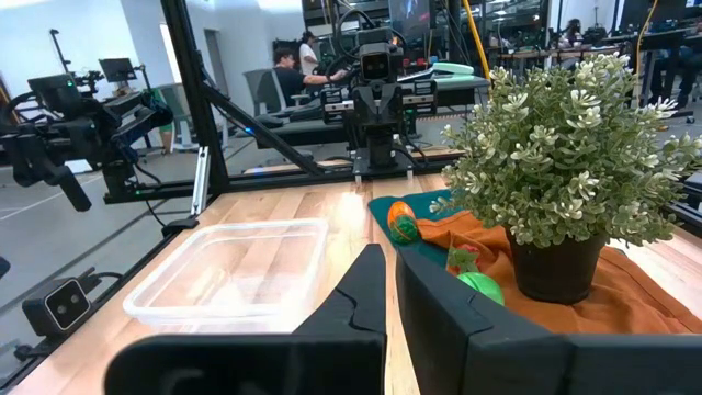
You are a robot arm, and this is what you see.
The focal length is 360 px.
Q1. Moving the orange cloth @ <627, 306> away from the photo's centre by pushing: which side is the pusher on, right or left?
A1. left

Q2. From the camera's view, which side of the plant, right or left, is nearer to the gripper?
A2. left

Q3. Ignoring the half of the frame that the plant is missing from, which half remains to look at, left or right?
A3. right

